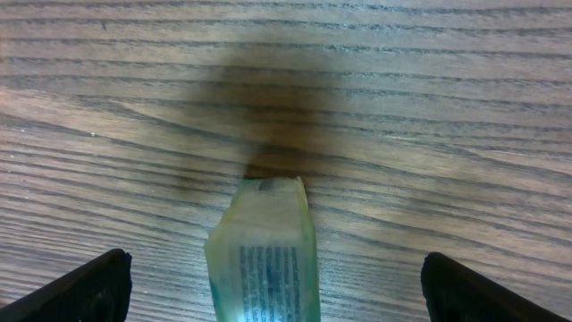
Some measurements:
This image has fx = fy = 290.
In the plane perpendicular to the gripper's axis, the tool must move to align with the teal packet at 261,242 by 0.006 m to the left and 0.014 m up.
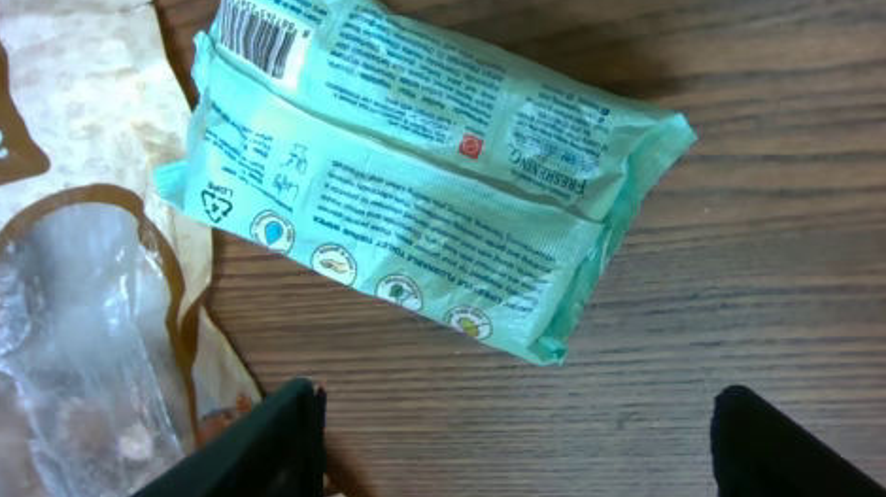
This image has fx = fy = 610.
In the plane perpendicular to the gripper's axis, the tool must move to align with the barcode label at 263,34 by 0.064 m to the left and 0.045 m up.
